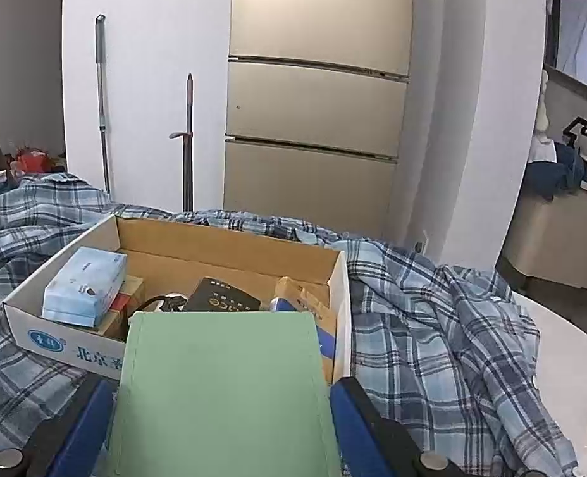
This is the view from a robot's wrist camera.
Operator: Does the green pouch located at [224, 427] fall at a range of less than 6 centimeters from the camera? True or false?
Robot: false
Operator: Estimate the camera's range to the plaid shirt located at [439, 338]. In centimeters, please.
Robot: 31.3 centimeters from the camera.
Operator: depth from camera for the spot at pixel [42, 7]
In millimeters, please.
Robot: 2484 millimeters.
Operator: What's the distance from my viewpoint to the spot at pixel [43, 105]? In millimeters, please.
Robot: It's roughly 2847 millimeters from the lens.
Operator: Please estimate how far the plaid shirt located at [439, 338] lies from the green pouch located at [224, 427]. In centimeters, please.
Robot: Best guess: 25.6 centimeters.
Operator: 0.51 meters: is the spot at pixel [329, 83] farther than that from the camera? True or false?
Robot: true
